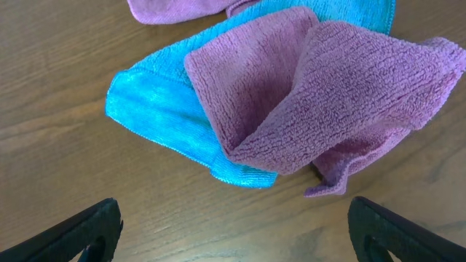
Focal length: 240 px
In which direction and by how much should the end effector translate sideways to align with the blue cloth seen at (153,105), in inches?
Left 3.2 inches.
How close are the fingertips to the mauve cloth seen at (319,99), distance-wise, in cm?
9.1 centimetres.
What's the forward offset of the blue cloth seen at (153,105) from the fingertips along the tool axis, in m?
0.159 metres.
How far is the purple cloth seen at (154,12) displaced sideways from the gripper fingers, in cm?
Left 8.3 centimetres.
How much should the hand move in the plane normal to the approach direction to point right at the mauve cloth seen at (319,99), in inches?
Right 2.1 inches, up 1.1 inches.
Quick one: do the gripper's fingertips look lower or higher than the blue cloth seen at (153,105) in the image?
Lower.
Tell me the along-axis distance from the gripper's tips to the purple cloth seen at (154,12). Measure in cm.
20.8 centimetres.
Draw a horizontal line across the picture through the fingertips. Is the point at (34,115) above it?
Yes.
